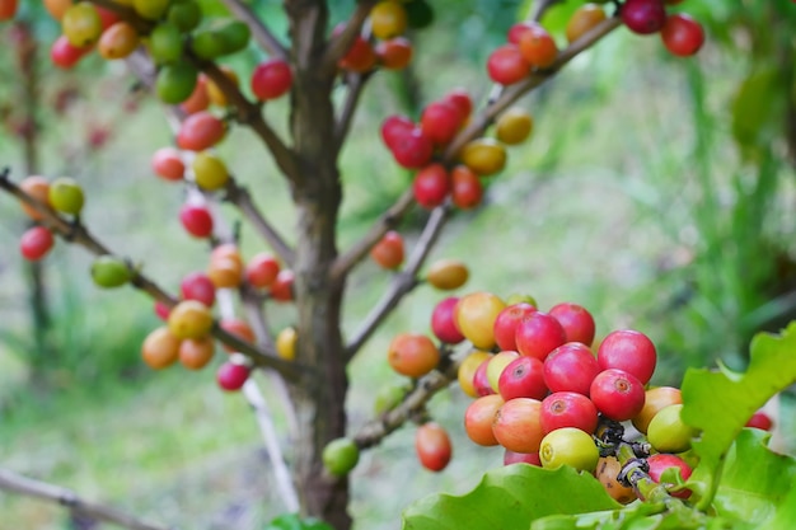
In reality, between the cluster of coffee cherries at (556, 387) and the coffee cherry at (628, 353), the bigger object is the cluster of coffee cherries.
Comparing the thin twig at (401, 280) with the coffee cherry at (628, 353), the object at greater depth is the thin twig.
